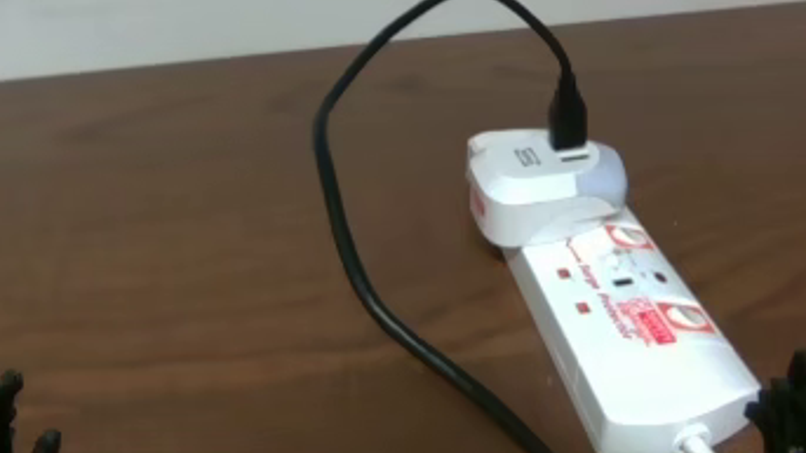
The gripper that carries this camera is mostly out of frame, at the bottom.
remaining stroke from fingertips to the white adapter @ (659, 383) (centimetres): 14.8
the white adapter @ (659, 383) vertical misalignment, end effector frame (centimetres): down 12.1
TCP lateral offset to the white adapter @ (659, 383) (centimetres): right 10.4
